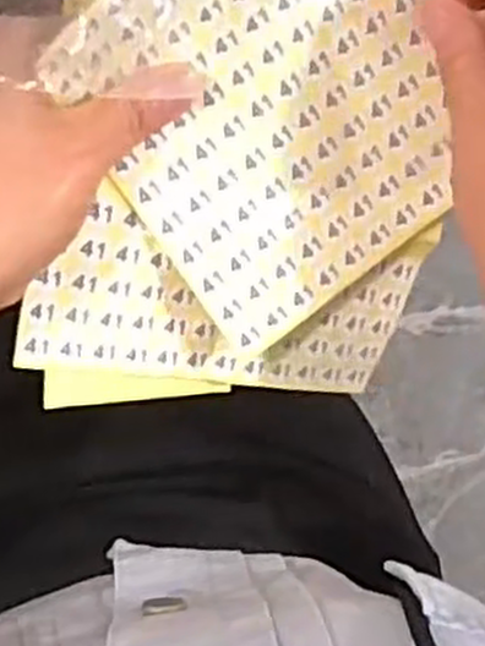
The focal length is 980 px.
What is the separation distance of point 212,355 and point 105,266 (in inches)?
2.54

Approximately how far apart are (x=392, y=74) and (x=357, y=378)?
0.450 ft

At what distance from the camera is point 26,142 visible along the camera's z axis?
1.088 ft

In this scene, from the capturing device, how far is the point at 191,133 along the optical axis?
0.385 meters

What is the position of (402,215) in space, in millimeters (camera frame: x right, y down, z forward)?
(67, -44, 416)

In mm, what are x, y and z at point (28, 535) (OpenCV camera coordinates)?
(-99, 99, 453)

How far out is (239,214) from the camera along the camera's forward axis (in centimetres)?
39.3

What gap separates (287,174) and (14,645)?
0.674 ft

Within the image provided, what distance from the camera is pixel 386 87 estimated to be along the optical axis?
1.328ft

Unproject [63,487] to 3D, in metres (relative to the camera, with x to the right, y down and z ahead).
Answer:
(-0.083, 0.077, 0.456)

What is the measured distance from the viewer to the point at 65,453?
453 millimetres

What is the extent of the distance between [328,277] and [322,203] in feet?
0.098

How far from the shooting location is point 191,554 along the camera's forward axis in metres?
0.369

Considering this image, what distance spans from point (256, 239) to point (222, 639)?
0.567 feet

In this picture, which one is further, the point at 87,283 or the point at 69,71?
the point at 87,283

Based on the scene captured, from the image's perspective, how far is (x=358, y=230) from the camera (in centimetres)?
41.0

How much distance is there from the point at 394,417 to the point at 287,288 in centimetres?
70.7

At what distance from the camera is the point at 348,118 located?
1.322ft

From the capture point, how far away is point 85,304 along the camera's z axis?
0.389 metres
